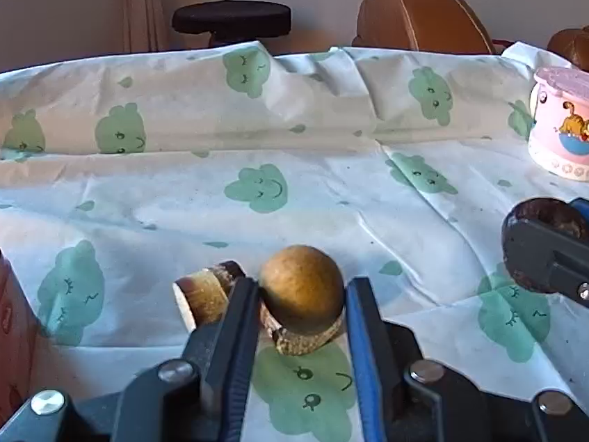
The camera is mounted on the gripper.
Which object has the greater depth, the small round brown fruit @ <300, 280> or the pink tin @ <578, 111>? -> the pink tin
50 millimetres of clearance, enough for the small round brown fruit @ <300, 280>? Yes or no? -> yes
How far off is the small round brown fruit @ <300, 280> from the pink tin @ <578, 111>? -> 320 millimetres
